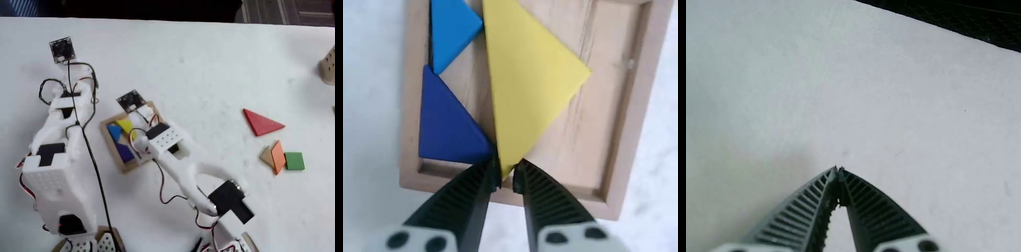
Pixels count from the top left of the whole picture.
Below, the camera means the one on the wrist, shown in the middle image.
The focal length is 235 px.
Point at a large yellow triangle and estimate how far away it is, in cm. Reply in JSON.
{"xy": [526, 85], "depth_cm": 12.1}
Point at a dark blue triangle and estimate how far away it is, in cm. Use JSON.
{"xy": [445, 129], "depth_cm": 13.0}
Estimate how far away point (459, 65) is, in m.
0.127
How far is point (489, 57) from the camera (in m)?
0.120
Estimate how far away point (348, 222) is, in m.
0.145
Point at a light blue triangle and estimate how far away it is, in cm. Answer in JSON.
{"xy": [450, 30], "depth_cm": 11.8}
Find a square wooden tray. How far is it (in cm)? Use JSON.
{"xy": [626, 131], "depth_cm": 12.2}
